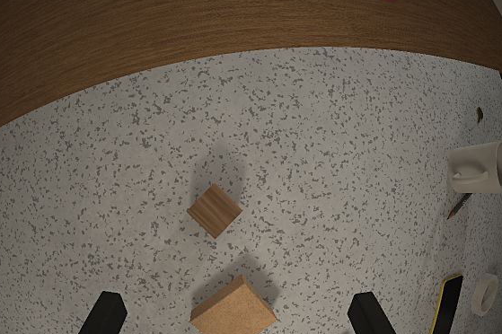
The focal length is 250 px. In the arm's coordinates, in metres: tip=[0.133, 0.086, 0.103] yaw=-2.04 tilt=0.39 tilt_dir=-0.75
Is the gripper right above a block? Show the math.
Block: at (214, 211)
Spot straight below the gripper: (218, 234)
Gap right in the image ≈ -0.006 m
Gap up in the image ≈ 0.029 m
Image right, in the arm's axes = (cos(yaw), sin(yaw)) = (cos(-2.04), sin(-2.04)) = (-0.452, -0.892)
Image up, in the arm's axes = (-sin(yaw), cos(yaw)) = (0.892, -0.452)
Move = gap right · image right + gap up · image up = -0.006 · (-0.452, -0.892) + 0.029 · (0.892, -0.452) = (0.029, -0.008) m
Goal = tip + move = (0.133, 0.086) + (0.029, -0.008) = (0.162, 0.078) m
Distance to move = √(0.029² + (-0.008)²) = 0.030 m
Lined up (within 0.02 m)? 0.030 ≥ 0.02, so no
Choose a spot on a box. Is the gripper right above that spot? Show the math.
Box: at (233, 315)
Spot straight below the gripper: (218, 234)
Gap right in the image ≈ 0.012 m
Gap up in the image ≈ -0.084 m
Image right, in the arm's axes = (cos(yaw), sin(yaw)) = (cos(-2.04), sin(-2.04)) = (-0.452, -0.892)
Image up, in the arm's axes = (-sin(yaw), cos(yaw)) = (0.892, -0.452)
Move = gap right · image right + gap up · image up = 0.012 · (-0.452, -0.892) + (-0.084) · (0.892, -0.452) = (-0.080, 0.027) m
Goal = tip + move = (0.133, 0.086) + (-0.080, 0.027) = (0.053, 0.113) m
Distance to move = √((-0.080)² + 0.027²) = 0.084 m
Lined up (within 0.02 m)? 0.084 ≥ 0.02, so no
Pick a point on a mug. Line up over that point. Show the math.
Mug: at (480, 164)
Spot straight below the gripper: (218, 234)
Gap right in the image ≈ 0.373 m
Gap up in the image ≈ 0.087 m
Image right, in the arm's axes = (cos(yaw), sin(yaw)) = (cos(-2.04), sin(-2.04)) = (-0.452, -0.892)
Image up, in the arm's axes = (-sin(yaw), cos(yaw)) = (0.892, -0.452)
Move = gap right · image right + gap up · image up = 0.373 · (-0.452, -0.892) + 0.087 · (0.892, -0.452) = (-0.091, -0.372) m
Goal = tip + move = (0.133, 0.086) + (-0.091, -0.372) = (0.042, -0.286) m
Distance to move = √((-0.091)² + (-0.372)²) = 0.383 m
Lined up before the move (within 0.02 m)? 0.383 ≥ 0.02, so no
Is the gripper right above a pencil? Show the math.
Pencil: at (459, 205)
Spot straight below the gripper: (218, 234)
Gap right in the image ≈ 0.399 m
Gap up in the image ≈ 0.025 m
Image right, in the arm's axes = (cos(yaw), sin(yaw)) = (cos(-2.04), sin(-2.04)) = (-0.452, -0.892)
Image up, in the arm's axes = (-sin(yaw), cos(yaw)) = (0.892, -0.452)
Move = gap right · image right + gap up · image up = 0.399 · (-0.452, -0.892) + 0.025 · (0.892, -0.452) = (-0.158, -0.367) m
Goal = tip + move = (0.133, 0.086) + (-0.158, -0.367) = (-0.025, -0.281) m
Distance to move = √((-0.158)² + (-0.367)²) = 0.400 m
Lined up (within 0.02 m)? 0.400 ≥ 0.02, so no
